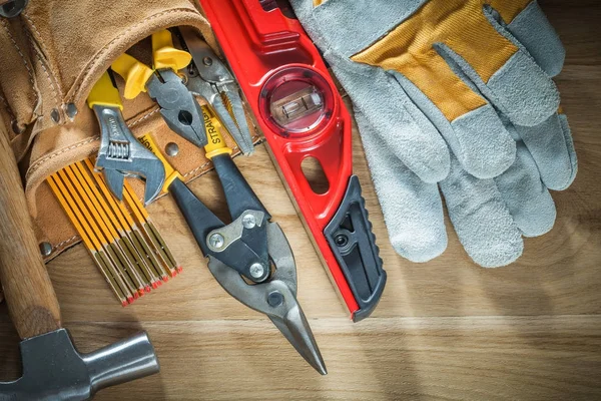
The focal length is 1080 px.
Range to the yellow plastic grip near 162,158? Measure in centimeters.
About 65.8cm.
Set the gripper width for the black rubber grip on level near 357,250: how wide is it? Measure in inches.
About 1.0in.
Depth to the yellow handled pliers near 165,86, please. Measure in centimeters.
About 62.7cm.
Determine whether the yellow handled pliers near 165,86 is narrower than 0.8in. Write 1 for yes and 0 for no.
0
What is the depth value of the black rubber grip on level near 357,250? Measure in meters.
About 0.653m.
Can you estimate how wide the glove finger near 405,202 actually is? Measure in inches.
About 1.4in.
